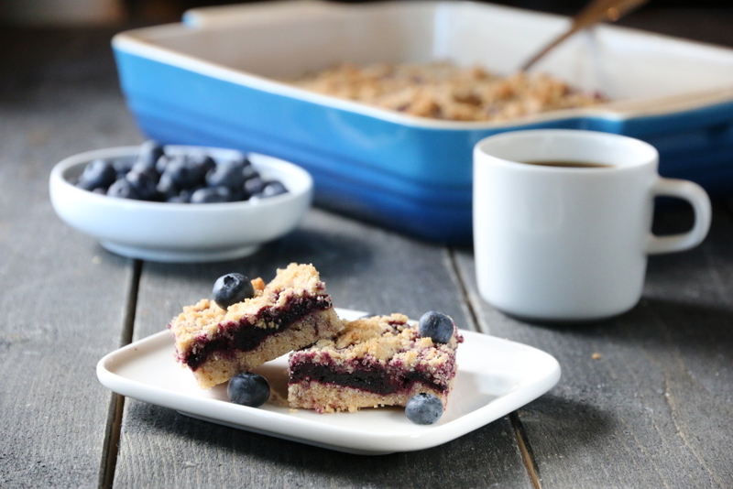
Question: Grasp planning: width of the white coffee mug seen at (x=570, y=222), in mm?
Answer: 87 mm

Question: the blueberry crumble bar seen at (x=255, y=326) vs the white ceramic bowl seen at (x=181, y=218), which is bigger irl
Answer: the white ceramic bowl

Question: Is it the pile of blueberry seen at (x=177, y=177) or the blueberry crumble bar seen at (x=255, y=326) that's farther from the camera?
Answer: the pile of blueberry

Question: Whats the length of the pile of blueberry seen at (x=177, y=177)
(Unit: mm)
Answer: 106 mm

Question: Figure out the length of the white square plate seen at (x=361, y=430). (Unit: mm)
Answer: 176 mm

